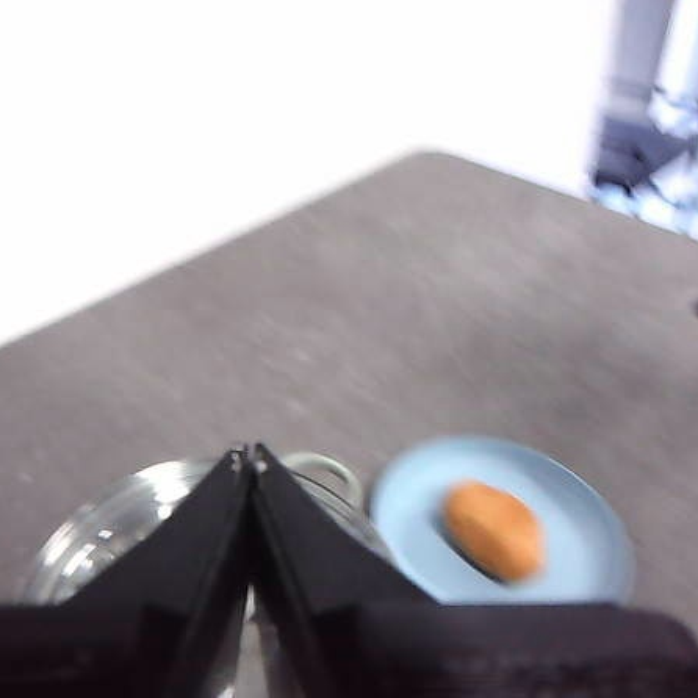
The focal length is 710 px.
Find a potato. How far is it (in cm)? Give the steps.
Position in the image: (495, 531)
Edges: (469, 560), (520, 501)
Size in pixels = √((520 − 469)² + (560 − 501)²) = 78 px
Physical size ≈ 6.3 cm
Distance from the camera = focal length × physical size / size in pixels = 710 × 6.3 / 78 = 57.3 cm
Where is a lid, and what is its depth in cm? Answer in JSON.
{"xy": [119, 534], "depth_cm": 48.3}
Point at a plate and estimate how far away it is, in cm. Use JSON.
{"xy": [565, 495], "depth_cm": 61.8}
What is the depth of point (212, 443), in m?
0.708
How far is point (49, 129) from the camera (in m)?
0.802
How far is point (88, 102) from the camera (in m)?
0.815
